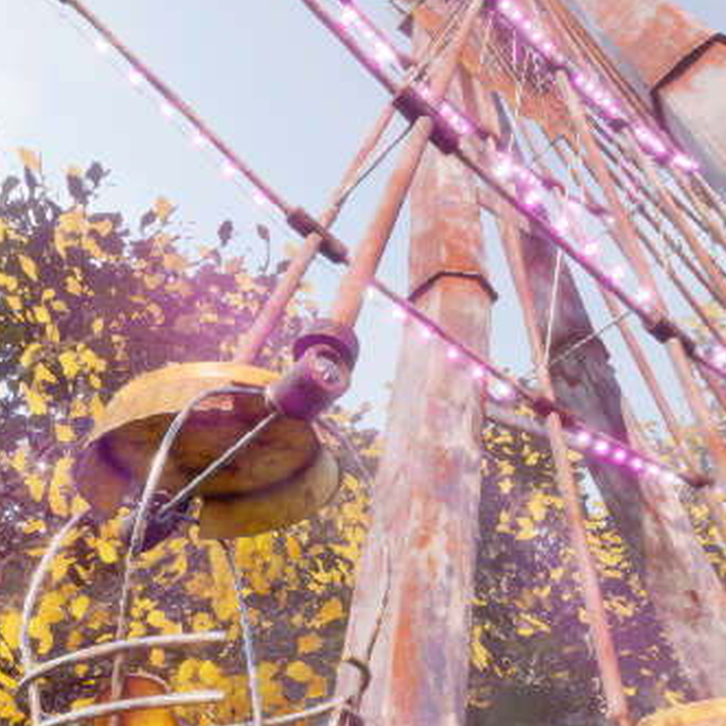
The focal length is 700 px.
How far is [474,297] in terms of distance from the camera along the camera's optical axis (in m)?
13.6

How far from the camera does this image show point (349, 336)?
4155mm

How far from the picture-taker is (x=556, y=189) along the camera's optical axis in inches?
654

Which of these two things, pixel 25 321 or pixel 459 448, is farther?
pixel 25 321

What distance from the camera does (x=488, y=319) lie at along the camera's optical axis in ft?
45.8

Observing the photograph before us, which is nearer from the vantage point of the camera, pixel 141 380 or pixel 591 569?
pixel 141 380

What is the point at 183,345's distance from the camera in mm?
18628

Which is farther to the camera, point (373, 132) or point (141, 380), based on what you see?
point (373, 132)

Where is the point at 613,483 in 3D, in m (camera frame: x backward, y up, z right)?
(-15.61, -2.65, 5.58)

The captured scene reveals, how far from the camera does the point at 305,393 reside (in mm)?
3848

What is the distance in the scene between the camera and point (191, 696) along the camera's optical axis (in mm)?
2930

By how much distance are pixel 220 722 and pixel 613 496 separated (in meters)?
9.42

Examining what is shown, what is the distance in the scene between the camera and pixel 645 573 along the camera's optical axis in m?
15.2

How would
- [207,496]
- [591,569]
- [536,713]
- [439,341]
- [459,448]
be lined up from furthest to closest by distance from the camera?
1. [536,713]
2. [439,341]
3. [459,448]
4. [591,569]
5. [207,496]

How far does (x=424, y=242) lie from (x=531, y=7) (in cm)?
684

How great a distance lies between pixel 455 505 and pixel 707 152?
592 cm

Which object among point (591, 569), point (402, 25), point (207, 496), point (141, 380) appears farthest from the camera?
point (402, 25)

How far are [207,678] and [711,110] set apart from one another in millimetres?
11524

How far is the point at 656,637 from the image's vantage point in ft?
114

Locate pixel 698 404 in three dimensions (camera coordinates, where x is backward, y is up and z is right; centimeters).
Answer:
(-824, -48, 397)

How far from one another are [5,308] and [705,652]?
15.9 m

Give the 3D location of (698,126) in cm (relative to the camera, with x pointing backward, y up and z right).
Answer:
(-948, 327, 462)

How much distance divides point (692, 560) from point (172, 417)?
13.8 m
